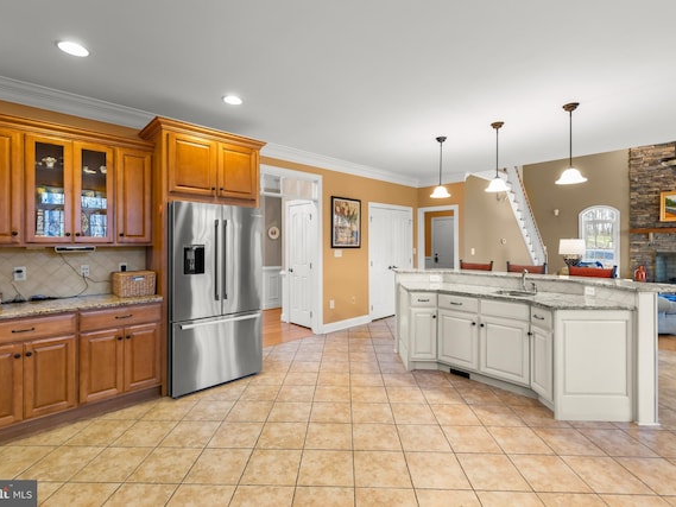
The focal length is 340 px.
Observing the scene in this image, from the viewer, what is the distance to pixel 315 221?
17.2 ft

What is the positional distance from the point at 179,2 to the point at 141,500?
8.78 feet

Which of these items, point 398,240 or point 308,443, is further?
point 398,240

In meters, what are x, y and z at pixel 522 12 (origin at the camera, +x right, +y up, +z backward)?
(1.04, 1.37, -1.96)

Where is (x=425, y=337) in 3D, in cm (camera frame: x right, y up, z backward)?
(94, -90, -369)

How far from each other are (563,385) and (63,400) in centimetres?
380

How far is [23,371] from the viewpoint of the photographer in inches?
94.1

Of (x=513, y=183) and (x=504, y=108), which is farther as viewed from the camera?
(x=513, y=183)

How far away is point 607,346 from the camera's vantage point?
8.64 ft

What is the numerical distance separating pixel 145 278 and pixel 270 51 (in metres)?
2.16

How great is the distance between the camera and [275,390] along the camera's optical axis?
3235 millimetres

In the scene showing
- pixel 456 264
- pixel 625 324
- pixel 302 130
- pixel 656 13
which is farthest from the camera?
pixel 456 264

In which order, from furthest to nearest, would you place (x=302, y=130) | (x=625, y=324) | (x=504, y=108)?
(x=302, y=130) → (x=504, y=108) → (x=625, y=324)

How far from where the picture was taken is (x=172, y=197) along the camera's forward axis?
3.06m

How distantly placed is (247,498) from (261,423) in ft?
2.59

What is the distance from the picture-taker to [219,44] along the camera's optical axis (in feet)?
7.42

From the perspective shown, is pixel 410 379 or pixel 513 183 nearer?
pixel 410 379

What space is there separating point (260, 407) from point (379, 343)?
87.3 inches

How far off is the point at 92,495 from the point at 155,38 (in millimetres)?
2695

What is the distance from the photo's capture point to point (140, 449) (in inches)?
89.9

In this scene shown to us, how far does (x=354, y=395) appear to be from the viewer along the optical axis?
10.2ft

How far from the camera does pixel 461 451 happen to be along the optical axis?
2261 millimetres

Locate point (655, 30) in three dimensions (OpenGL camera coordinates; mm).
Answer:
(1944, 1369, -2131)
